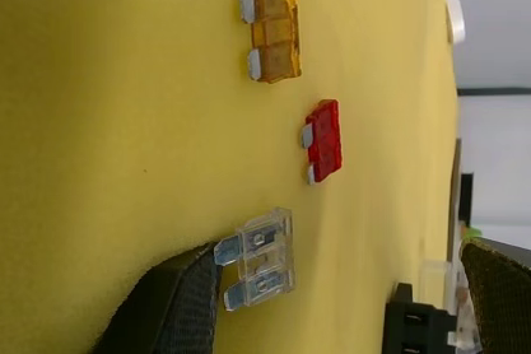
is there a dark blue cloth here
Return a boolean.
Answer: false
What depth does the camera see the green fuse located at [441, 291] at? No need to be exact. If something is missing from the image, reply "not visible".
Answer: not visible
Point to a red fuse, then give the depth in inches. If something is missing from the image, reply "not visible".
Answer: [322, 140], 5 inches
